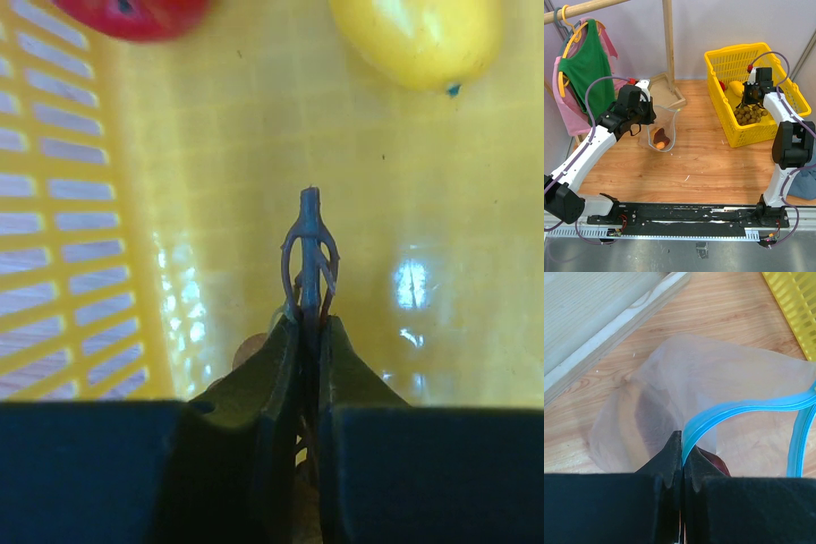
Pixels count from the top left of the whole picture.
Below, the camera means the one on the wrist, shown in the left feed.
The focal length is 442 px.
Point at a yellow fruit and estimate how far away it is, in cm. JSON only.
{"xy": [417, 40], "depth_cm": 17.3}
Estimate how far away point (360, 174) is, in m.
0.228
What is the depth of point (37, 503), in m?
0.029
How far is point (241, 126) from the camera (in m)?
0.229
